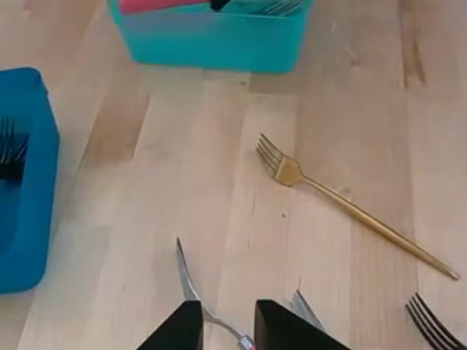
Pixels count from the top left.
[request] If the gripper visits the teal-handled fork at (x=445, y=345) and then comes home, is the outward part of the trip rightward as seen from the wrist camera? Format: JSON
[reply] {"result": "yes"}
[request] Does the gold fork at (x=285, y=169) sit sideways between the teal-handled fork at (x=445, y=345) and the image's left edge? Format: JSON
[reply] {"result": "yes"}
